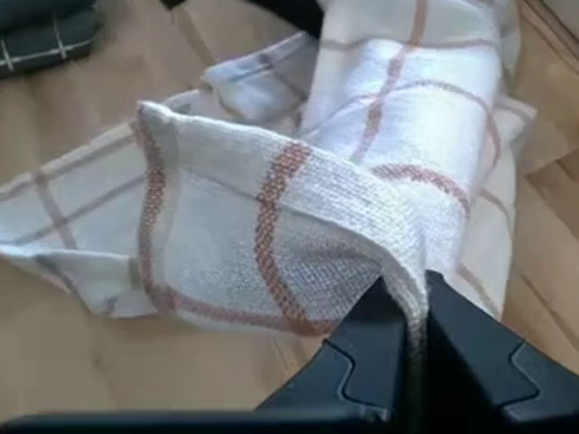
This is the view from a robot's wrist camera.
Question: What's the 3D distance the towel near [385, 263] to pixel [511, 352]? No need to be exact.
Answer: The distance is about 37 mm.

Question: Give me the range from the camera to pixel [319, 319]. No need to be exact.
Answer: I'd say 114 mm.

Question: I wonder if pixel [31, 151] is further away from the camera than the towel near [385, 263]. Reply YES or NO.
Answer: YES

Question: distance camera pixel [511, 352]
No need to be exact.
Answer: Estimated at 68 mm.

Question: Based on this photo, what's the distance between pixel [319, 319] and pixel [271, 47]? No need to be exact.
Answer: Somewhere around 302 mm.

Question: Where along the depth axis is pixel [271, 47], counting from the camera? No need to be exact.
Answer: It's roughly 381 mm from the lens.

